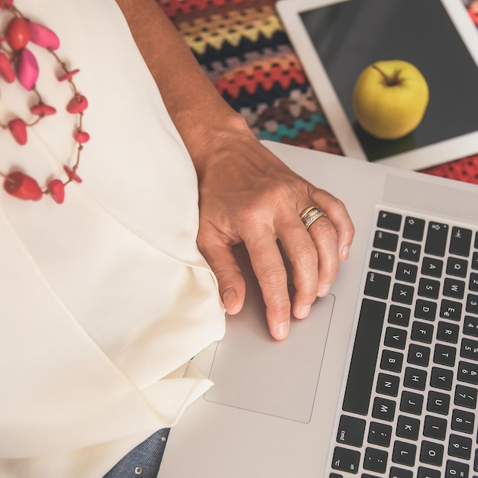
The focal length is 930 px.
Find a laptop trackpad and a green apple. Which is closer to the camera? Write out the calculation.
Laptop trackpad: at (270, 360), depth ≈ 73.1 cm
Green apple: at (390, 98), depth ≈ 82.1 cm
Compare the depths: 73.1 < 82.1
Closer to the camera: laptop trackpad
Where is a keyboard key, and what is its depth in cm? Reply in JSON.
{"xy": [363, 356], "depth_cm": 73.4}
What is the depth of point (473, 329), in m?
0.742
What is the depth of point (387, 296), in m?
0.758
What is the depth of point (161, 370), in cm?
68.4
